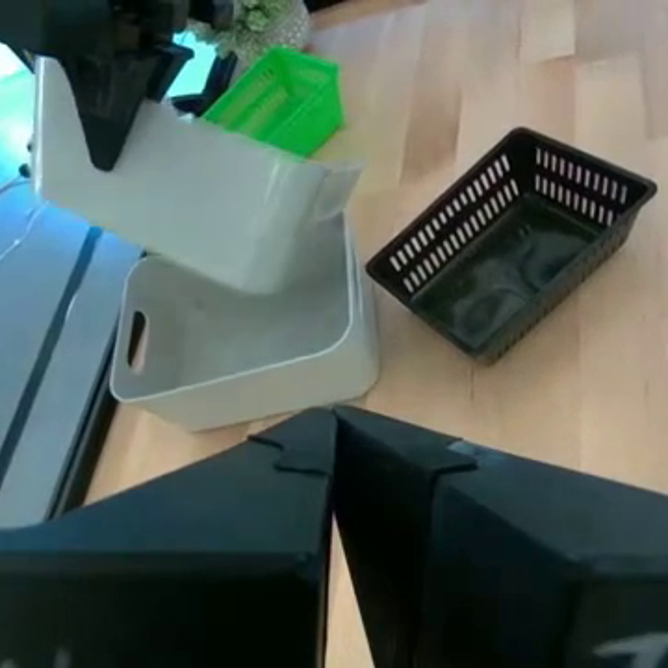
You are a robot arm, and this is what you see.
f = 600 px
Check whether the width of the black basket near (531, 219) is under 20 centimeters.
1. No
2. Yes
Answer: 2
Roughly how far is the green basket near (299, 127) from the black basket near (531, 219) in the actual scene?
1. 47.9 centimeters
2. 23.3 centimeters
3. 98.5 centimeters
4. 11.4 centimeters
Answer: 2
